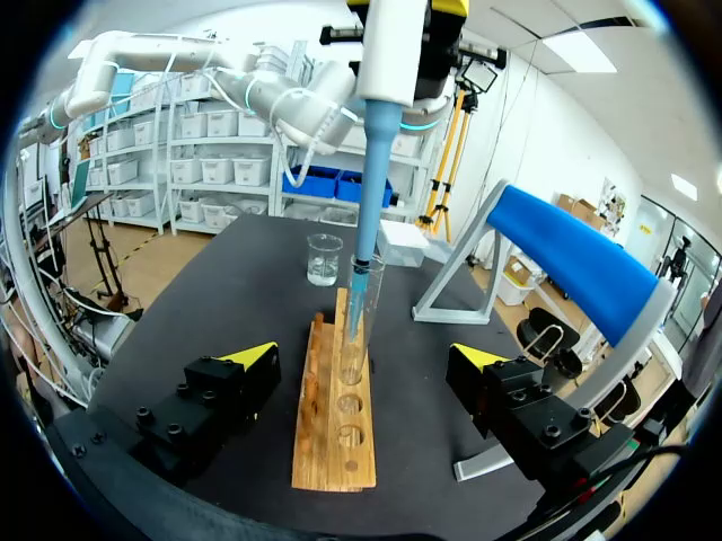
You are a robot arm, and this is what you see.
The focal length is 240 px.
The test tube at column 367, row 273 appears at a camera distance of 13.3 centimeters.
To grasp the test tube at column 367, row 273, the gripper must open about 1.8 centimeters.
